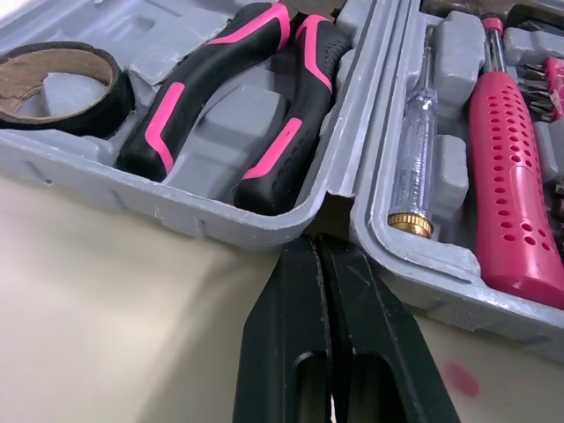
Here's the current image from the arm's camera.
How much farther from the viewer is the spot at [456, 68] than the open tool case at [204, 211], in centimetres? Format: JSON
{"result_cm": 5.6}
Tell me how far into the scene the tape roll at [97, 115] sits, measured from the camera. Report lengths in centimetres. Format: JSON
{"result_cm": 9.8}
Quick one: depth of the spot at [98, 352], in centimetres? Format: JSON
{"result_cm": 7.8}
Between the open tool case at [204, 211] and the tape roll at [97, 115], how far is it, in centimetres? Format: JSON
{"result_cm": 4.9}
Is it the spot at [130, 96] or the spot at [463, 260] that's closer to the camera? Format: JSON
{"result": "spot at [463, 260]"}
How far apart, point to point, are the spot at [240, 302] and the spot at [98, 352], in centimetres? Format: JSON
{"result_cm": 3.4}
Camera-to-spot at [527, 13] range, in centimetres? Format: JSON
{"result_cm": 17.5}
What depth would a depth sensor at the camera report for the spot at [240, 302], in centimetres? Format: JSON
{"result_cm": 8.8}
